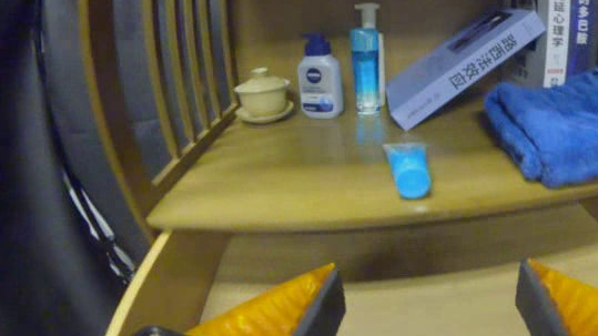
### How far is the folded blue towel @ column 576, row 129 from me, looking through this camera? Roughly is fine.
The depth is 25 cm.

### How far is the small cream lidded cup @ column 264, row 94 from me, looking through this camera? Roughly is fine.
The depth is 51 cm.

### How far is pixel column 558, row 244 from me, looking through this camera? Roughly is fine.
The depth is 33 cm.

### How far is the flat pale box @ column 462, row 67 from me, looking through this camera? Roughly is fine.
The depth is 39 cm.

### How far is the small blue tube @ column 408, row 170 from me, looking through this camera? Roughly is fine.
The depth is 29 cm.

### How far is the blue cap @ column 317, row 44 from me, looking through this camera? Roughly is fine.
The depth is 48 cm.

